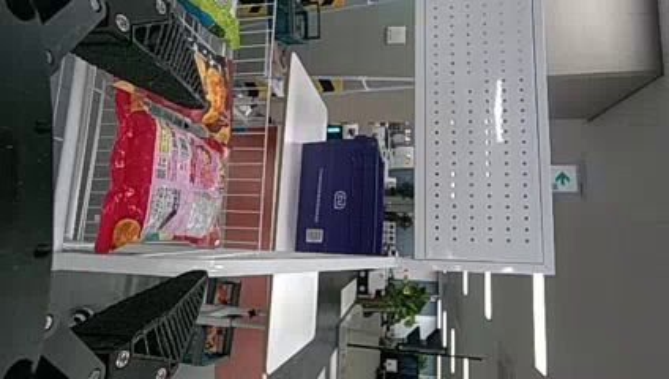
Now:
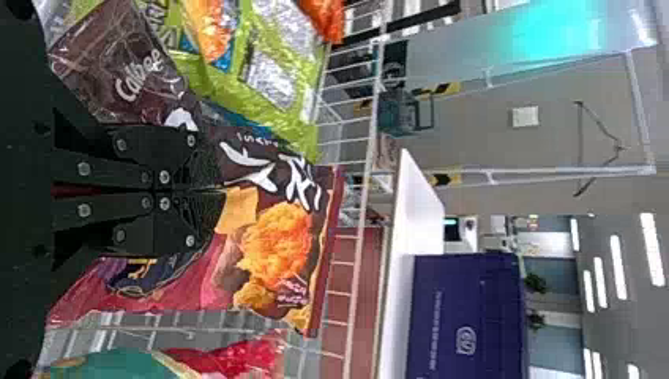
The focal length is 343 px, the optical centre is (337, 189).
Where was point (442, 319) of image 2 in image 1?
[323, 188]
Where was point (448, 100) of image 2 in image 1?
[334, 13]
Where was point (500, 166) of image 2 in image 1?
[373, 75]
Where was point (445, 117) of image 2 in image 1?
[330, 30]
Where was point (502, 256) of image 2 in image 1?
[366, 139]
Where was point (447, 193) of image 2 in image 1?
[331, 99]
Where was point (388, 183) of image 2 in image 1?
[280, 89]
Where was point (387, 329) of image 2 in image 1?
[282, 196]
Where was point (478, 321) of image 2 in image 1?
[349, 187]
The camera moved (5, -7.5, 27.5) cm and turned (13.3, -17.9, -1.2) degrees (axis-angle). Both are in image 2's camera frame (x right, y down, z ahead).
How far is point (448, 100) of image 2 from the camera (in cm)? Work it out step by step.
Match in image 1: (334, 13)
Lens distortion: small
Without the rotation = (334, 13) rotated by (-13.3, 17.9, 1.2) degrees = (443, 100)
Disparity in x = 443 - 448 = -5 px, too small to triangulate
Estimated depth: about 213.9 cm
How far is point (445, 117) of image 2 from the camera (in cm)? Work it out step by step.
Match in image 1: (330, 30)
Lens distortion: small
Without the rotation = (330, 30) rotated by (-13.3, 17.9, 1.2) degrees = (439, 116)
Disparity in x = 439 - 445 = -6 px, too small to triangulate
Estimated depth: about 210.6 cm
